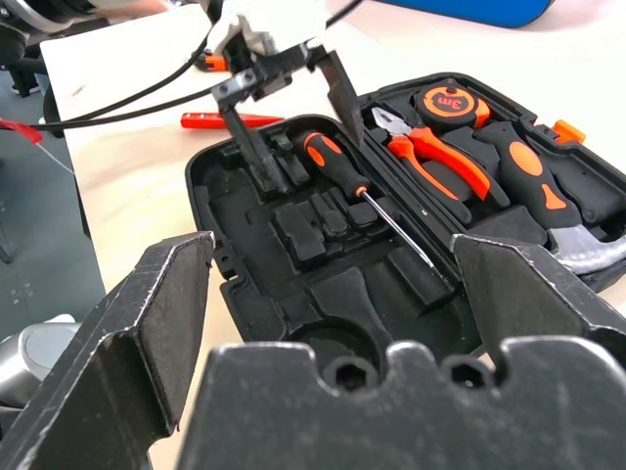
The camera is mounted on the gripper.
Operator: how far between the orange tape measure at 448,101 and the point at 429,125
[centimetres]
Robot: They're about 3.3 cm apart.
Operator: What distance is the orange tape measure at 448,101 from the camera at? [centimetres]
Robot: Close to 34.5 cm.
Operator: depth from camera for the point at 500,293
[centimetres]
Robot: Approximately 8.0 cm.
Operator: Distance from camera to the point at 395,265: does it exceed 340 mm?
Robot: no
